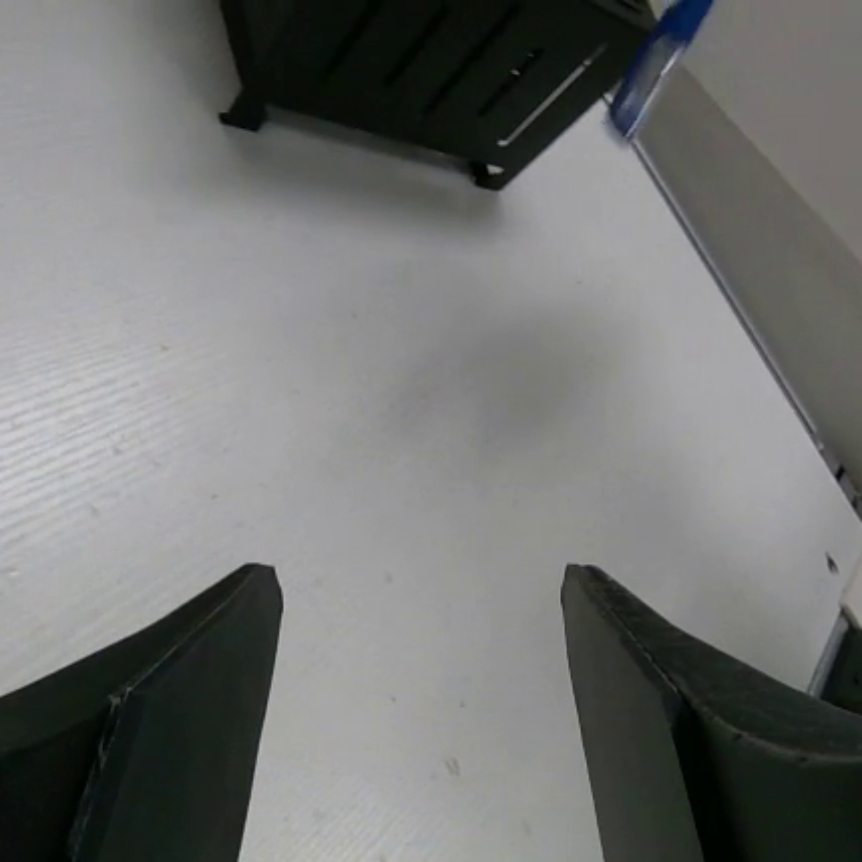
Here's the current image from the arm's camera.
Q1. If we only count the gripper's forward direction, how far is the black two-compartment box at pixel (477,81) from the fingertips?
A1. 32.3cm.

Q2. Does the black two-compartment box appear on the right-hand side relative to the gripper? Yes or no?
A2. Yes.

